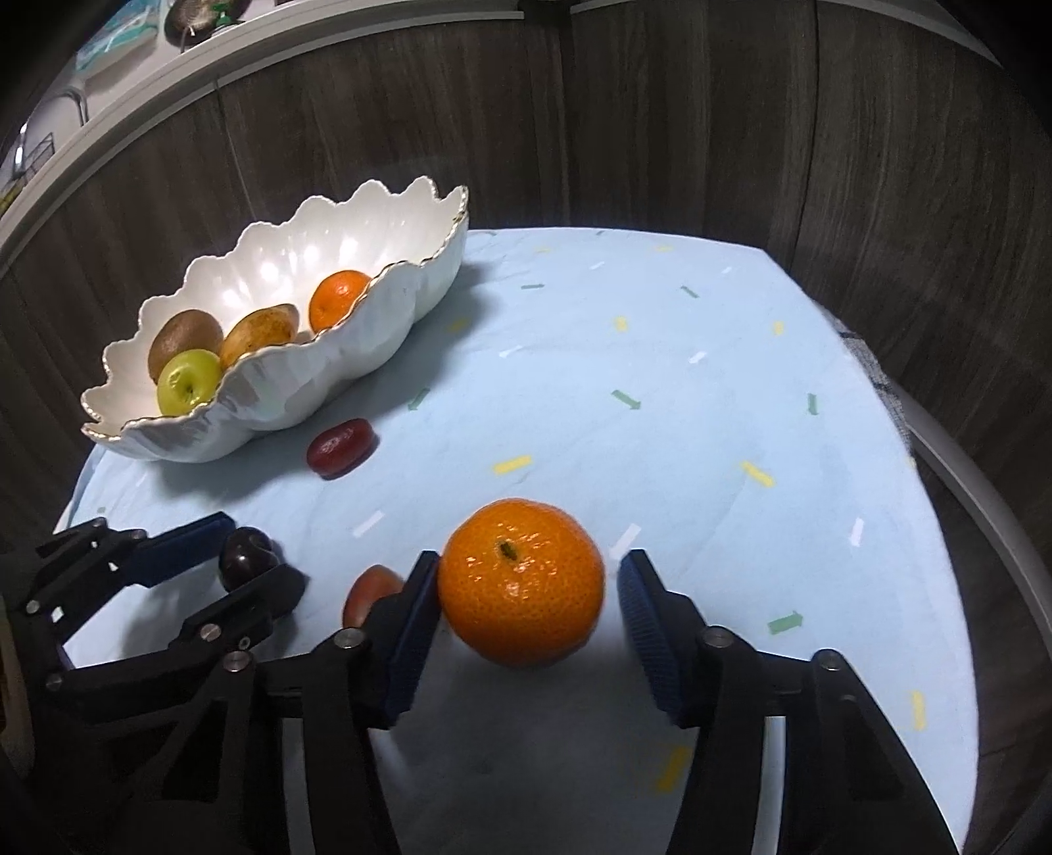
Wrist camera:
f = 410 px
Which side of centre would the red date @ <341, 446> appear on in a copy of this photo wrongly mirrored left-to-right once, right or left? right
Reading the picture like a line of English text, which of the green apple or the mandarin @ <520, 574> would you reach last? the mandarin
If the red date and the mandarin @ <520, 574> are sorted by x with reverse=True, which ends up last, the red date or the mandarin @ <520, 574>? the red date
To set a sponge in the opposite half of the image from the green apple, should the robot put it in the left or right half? right
